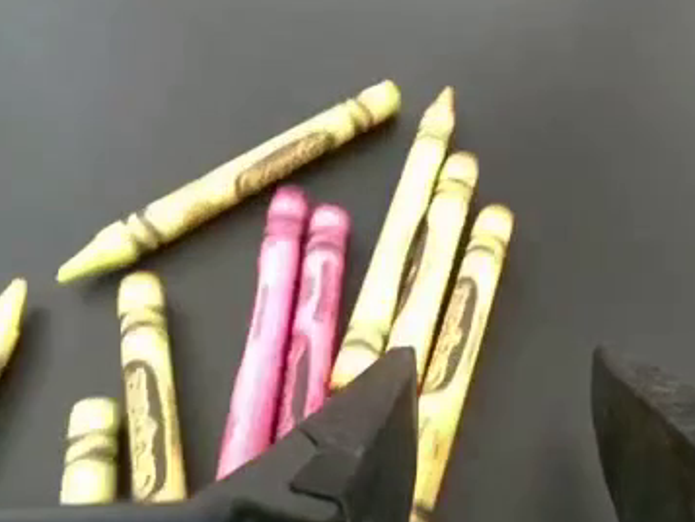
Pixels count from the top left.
Q: how far away is the surface at x=569, y=160 from the camera in this shot
I need it in mm. Digits only.
A: 161
Q: Please tell me the depth of the surface at x=357, y=334 as seen from the camera. I need it in mm. Digits only.
A: 129
Q: need distance the surface at x=645, y=187 to the surface at x=108, y=347
I need it in mm. Digits only.
A: 132
